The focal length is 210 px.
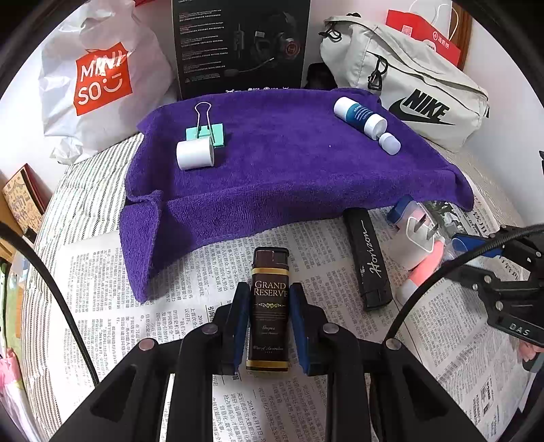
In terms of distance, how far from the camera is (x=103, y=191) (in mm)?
177

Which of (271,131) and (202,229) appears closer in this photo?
(202,229)

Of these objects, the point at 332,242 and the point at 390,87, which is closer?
the point at 332,242

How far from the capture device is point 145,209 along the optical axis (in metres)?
0.108

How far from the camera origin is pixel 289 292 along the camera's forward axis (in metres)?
0.118

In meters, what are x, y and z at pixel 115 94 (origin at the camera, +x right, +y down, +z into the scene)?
(-0.191, -0.177, 0.161)

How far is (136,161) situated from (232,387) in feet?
0.597

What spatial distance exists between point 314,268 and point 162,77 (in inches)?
12.75

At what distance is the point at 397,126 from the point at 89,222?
403 millimetres

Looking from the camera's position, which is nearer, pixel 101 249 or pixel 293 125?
pixel 101 249

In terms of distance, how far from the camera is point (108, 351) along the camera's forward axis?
9.3 cm

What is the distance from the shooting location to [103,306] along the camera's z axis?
0.361 ft

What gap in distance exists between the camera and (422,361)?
94mm

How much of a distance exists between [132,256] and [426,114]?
44.4 cm

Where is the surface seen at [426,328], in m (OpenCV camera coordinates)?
(0.115, 0.067, 0.108)

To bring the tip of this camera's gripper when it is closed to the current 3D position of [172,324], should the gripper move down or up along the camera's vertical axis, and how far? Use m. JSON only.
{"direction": "down", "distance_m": 0.020}

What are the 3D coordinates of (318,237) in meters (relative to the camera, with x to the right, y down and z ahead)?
(0.037, 0.001, 0.151)

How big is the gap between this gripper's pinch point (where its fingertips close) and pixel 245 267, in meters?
0.021

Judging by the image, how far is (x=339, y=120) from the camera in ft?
0.847

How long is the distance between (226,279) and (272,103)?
248 mm

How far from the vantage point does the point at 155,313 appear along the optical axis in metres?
0.114

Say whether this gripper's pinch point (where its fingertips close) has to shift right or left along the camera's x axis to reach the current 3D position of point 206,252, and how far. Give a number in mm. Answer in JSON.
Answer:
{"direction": "left", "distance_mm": 43}

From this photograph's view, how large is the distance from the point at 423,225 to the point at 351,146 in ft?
0.450

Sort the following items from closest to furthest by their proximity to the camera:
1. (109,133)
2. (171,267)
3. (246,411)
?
(246,411) → (171,267) → (109,133)

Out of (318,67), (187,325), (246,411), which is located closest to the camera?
(246,411)

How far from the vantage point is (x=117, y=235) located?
144 mm

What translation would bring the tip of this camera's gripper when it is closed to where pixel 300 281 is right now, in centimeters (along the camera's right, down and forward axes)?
(2.1, -0.6, 0.2)
